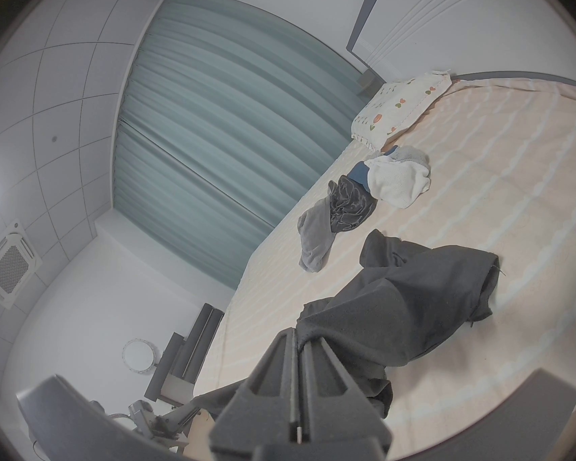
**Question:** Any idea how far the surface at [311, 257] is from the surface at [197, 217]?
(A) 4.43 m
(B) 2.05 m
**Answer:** (B) 2.05 m

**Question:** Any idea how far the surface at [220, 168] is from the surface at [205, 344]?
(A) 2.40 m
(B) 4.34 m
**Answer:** (A) 2.40 m

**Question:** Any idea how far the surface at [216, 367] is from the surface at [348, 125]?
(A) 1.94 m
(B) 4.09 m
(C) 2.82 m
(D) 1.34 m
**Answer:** (A) 1.94 m

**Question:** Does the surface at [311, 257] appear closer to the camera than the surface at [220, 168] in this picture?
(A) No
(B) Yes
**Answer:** (B) Yes

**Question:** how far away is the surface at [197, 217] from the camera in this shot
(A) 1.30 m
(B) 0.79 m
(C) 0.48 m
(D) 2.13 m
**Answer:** (D) 2.13 m

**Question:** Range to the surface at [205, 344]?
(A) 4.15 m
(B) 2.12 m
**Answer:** (B) 2.12 m

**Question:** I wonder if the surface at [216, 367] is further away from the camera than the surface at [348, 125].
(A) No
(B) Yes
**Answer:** (A) No

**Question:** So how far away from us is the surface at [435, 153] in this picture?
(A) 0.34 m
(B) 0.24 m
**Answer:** (A) 0.34 m

